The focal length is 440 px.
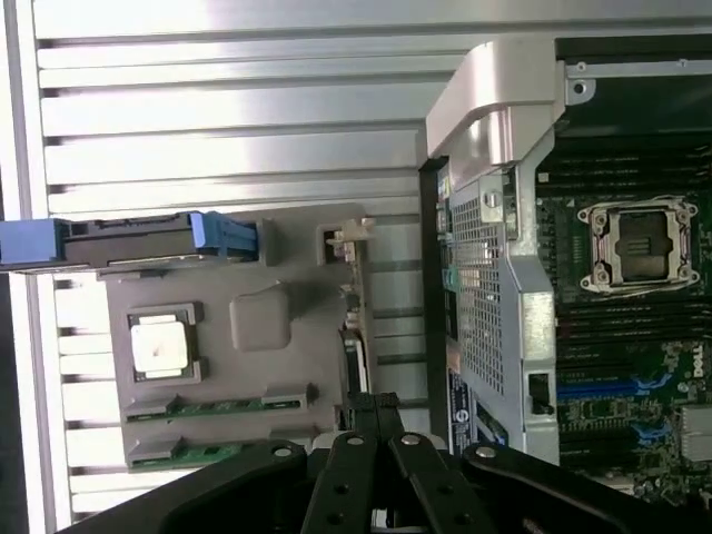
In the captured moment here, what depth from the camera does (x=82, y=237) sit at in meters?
0.211

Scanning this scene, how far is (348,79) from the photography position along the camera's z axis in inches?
14.51

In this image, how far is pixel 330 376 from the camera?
0.366 metres

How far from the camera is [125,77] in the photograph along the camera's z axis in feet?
1.187

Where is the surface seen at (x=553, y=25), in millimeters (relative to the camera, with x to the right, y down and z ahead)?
(169, -210, 369)

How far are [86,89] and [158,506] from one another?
1.292ft

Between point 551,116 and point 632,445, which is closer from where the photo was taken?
point 551,116

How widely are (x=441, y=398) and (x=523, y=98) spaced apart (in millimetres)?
246

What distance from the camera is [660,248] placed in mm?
359

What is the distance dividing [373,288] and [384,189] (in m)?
0.085

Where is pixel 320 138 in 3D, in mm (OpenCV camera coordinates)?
(-29, -113, 369)

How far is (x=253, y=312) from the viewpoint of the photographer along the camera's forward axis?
0.226 metres

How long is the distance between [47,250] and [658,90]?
32.6 cm

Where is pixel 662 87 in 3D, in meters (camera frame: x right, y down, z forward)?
(0.163, -0.098, 0.229)

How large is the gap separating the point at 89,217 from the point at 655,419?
50.8cm

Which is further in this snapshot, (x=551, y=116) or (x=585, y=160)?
(x=585, y=160)

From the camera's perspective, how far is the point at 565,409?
364mm

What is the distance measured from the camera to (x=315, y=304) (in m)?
0.365

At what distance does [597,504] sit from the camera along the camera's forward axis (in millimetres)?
80

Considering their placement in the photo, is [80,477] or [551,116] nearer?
[551,116]

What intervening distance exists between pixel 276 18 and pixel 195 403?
0.329 metres
